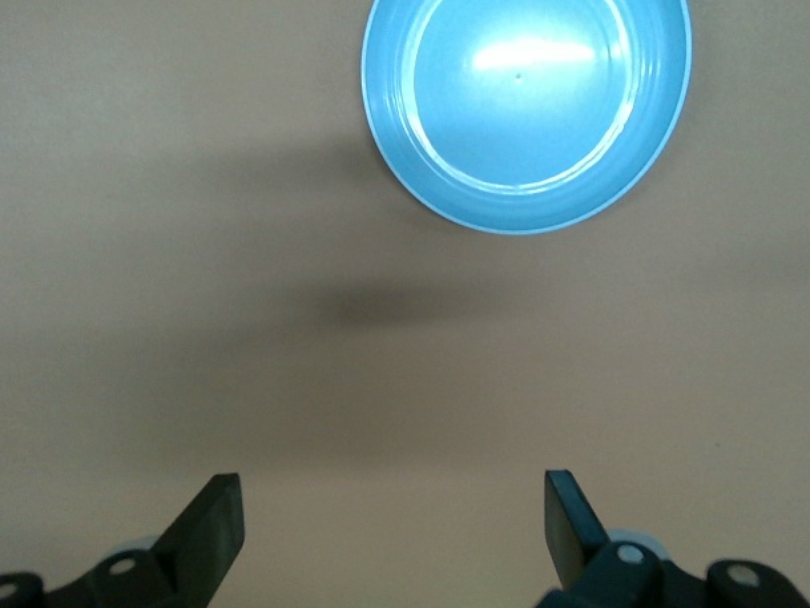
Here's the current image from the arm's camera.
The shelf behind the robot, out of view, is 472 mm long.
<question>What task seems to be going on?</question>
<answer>Possibly reaching for a plate</answer>
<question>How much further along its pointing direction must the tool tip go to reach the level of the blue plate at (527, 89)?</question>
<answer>18.6 centimetres</answer>
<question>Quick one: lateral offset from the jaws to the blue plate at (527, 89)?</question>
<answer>7.6 centimetres right</answer>
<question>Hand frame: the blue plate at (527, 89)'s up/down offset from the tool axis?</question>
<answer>16.8 centimetres up</answer>
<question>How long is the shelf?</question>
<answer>The shelf is 472 mm long.</answer>
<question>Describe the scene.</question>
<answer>A shiny, round blue plate lies on a plain beige-grey surface, partly cut off by the top edge of the photo. Two dark gripper fingers reach in from the bottom corners, and soft shadows fall across the middle of the surface.</answer>
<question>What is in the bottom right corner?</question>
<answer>A black gripper finger</answer>
